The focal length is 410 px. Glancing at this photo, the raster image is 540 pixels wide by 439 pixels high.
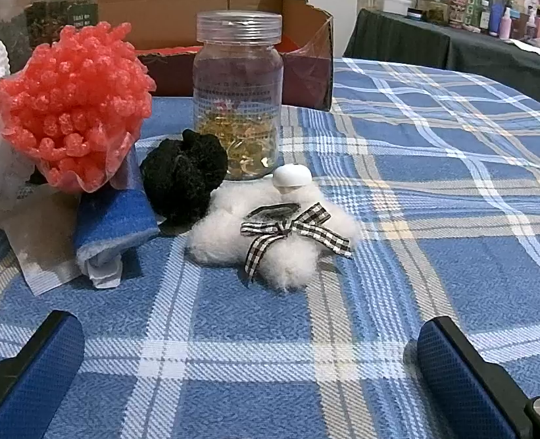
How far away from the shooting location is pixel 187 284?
0.426 feet

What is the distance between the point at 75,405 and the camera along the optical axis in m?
0.085

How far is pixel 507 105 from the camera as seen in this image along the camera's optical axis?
0.353 meters

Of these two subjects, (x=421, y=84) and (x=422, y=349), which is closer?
(x=422, y=349)

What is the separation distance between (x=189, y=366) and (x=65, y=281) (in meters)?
0.056

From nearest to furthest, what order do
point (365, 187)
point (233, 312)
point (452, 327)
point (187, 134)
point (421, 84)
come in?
point (452, 327) < point (233, 312) < point (187, 134) < point (365, 187) < point (421, 84)

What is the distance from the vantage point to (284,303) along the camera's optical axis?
0.125 meters

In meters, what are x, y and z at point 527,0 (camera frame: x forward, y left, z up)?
(1.183, -1.025, 0.838)

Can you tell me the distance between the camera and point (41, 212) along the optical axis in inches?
5.59

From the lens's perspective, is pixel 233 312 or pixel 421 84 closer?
pixel 233 312

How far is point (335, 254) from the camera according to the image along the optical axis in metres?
0.138

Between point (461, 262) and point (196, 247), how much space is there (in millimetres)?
101

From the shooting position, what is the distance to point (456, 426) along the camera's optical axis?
0.270 feet

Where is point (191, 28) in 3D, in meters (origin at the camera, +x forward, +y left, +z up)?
(0.479, 0.101, 0.247)

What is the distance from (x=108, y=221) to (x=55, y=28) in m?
0.099

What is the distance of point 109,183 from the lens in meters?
0.130

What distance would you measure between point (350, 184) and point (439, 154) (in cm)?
7.8

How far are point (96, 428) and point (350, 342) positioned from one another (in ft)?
0.238

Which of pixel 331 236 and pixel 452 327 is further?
pixel 331 236

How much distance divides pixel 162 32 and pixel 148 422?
0.502 metres

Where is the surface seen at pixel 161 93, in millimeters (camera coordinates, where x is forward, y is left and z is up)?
(271, 77, 89)

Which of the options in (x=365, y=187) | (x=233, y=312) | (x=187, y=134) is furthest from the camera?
(x=365, y=187)

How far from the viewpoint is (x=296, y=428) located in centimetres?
8.7
